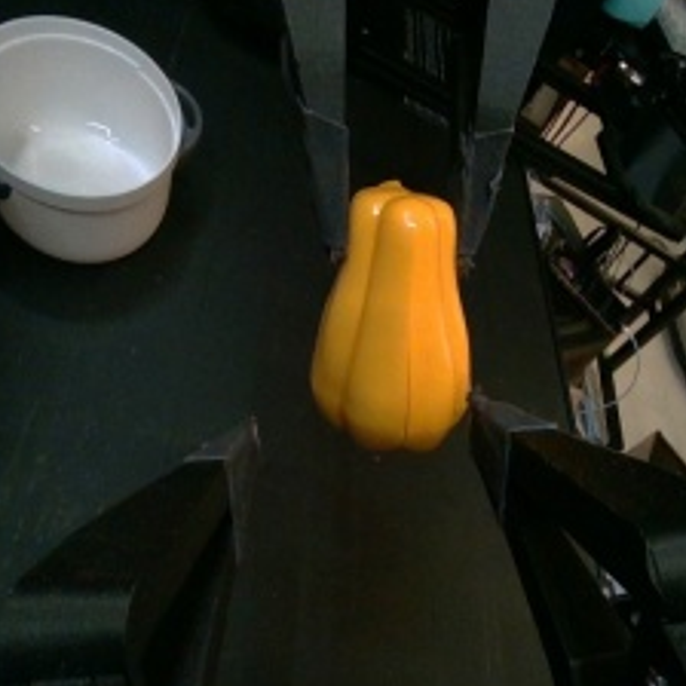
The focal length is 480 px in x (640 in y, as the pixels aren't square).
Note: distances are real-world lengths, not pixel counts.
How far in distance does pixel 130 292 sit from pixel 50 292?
43mm

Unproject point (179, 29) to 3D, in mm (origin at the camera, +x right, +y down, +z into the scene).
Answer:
(-145, -208, 430)

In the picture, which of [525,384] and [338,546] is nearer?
[338,546]

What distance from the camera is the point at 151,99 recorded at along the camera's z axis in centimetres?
31.5

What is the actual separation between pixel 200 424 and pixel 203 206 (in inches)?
5.17

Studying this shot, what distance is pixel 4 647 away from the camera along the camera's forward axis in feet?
0.227

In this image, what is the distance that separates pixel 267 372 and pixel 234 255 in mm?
73

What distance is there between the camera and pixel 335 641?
27.3 centimetres

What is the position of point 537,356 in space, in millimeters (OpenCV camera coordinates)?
(180, 10, 439)

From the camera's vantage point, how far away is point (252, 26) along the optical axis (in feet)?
1.513

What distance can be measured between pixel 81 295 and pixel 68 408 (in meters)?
0.057

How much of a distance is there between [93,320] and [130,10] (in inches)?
9.46

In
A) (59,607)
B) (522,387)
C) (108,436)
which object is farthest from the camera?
(522,387)

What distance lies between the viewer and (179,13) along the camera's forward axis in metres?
0.440

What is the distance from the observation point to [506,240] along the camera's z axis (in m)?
0.491

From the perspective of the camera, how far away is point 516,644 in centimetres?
31.7

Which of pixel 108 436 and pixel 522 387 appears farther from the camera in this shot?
pixel 522 387

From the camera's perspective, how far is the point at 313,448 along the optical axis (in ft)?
1.035

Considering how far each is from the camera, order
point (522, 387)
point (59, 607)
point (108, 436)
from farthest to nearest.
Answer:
point (522, 387), point (108, 436), point (59, 607)

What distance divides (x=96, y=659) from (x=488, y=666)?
0.295 meters

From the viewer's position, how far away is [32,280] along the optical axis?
0.287 m

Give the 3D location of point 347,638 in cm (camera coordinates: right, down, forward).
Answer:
(0.3, 13.0, 27.7)
